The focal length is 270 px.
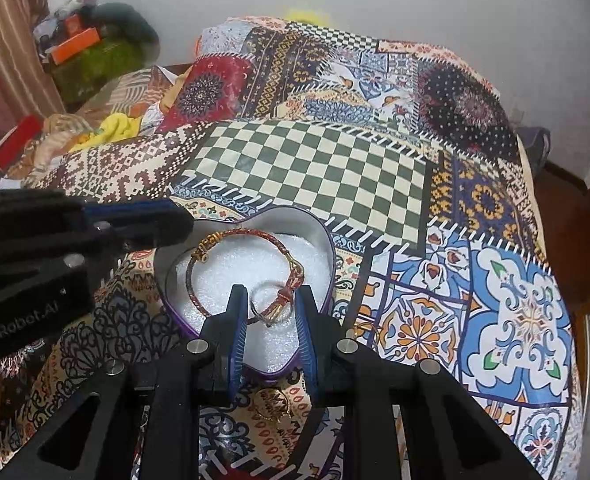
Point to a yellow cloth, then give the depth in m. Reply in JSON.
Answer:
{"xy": [116, 129], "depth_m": 0.475}

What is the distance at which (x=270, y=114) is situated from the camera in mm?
425

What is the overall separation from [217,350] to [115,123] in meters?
0.630

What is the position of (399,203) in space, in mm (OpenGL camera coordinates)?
(86, 29, -212)

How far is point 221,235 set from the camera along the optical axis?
0.153m

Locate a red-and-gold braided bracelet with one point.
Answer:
(231,236)

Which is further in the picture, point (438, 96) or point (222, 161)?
point (438, 96)

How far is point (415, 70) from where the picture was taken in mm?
492

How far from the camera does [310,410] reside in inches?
4.91

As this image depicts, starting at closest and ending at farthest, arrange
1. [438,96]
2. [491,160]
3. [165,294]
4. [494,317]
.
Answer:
[165,294] → [494,317] → [491,160] → [438,96]

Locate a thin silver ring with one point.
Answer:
(264, 312)

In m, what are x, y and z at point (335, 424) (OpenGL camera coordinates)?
(0.024, -0.097, -0.120)

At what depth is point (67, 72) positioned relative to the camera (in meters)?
0.903

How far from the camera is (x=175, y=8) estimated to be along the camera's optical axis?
98.9 cm

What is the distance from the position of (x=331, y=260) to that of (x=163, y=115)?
56.9 centimetres

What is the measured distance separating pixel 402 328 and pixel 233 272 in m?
0.110

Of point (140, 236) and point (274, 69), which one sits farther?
point (274, 69)

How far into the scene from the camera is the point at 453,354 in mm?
146

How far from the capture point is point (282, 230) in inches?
6.34

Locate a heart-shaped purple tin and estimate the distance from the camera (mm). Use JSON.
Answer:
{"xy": [322, 239], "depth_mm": 157}

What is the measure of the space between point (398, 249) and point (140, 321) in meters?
0.180
